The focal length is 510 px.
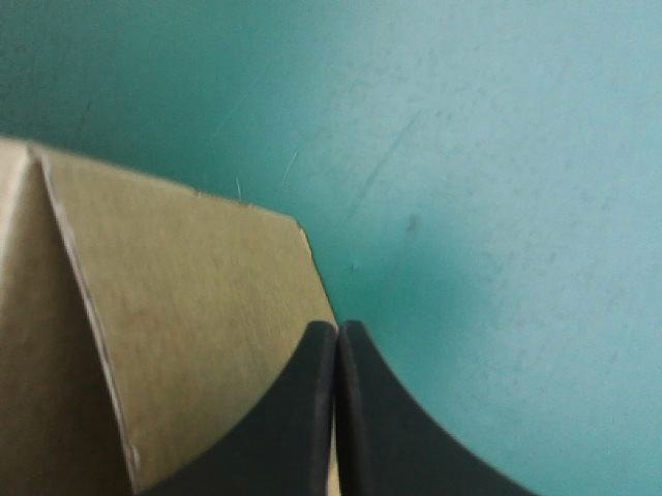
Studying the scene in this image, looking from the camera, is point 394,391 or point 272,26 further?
point 272,26

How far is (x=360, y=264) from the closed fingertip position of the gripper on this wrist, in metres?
0.143

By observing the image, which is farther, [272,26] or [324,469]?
[272,26]

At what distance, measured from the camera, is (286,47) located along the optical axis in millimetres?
270

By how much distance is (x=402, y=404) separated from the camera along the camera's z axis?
0.083 metres

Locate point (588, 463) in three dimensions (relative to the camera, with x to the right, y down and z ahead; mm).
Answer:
(123, 115, 246)

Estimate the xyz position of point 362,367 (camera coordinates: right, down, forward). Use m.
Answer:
(0.006, 0.027, 0.095)

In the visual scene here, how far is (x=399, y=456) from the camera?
6.8cm

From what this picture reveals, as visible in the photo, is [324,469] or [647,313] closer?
[324,469]

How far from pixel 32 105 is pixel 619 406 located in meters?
0.347

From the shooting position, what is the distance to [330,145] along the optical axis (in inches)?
10.49

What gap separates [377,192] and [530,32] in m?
0.107

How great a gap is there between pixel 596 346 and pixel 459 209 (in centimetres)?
9.1

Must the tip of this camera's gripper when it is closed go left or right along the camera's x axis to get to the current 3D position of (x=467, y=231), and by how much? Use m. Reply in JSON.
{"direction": "right", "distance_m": 0.067}

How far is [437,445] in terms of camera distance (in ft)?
0.234

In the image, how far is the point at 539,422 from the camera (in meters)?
0.250

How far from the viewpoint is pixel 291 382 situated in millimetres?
89

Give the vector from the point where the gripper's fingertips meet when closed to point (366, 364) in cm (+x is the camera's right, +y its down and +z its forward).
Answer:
(0.6, -0.6, -2.6)

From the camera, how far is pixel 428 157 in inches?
10.18

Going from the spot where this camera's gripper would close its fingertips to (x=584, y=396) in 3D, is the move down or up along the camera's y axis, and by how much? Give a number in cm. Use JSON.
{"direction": "down", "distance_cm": 5.0}

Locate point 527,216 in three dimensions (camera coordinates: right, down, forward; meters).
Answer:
(0.096, -0.004, 0.251)

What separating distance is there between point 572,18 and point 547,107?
0.044 m

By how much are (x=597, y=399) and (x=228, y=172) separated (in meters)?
0.216

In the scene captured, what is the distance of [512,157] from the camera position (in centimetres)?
25.2

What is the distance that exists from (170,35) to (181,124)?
0.160 ft
